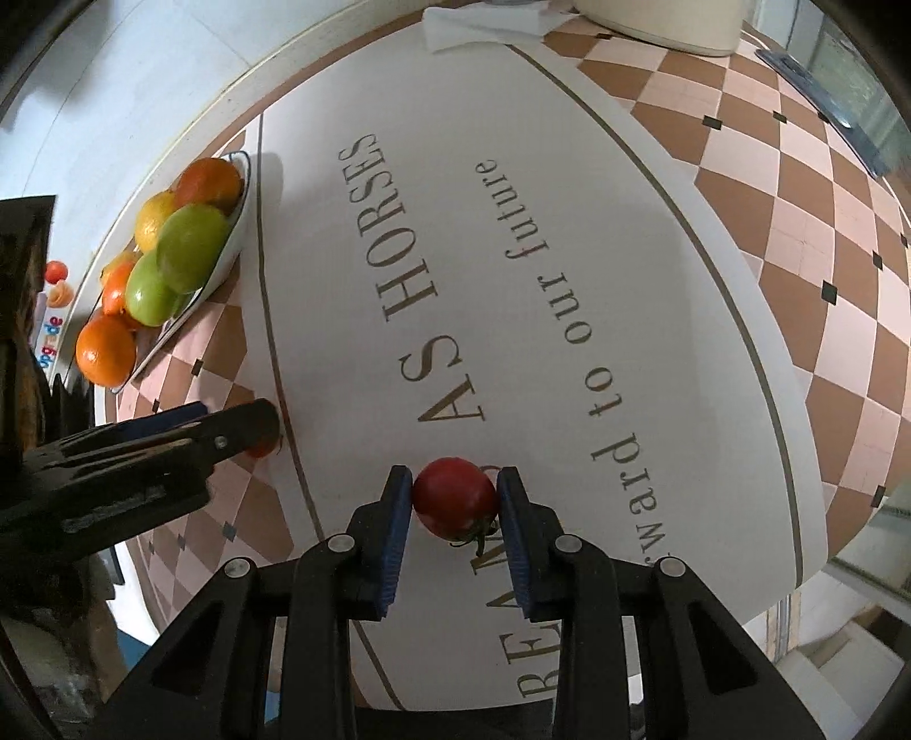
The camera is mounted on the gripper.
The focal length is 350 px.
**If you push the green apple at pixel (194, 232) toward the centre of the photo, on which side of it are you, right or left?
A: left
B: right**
A

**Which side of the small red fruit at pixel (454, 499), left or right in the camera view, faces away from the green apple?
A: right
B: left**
A

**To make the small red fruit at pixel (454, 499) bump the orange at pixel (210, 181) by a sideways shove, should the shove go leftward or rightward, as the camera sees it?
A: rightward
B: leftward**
B

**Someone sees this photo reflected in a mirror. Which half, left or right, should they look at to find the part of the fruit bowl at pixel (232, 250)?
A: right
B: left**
A

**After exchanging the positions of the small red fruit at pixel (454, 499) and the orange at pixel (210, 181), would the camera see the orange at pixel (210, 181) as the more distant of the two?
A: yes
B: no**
B

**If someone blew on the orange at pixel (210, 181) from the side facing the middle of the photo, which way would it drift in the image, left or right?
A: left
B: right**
A

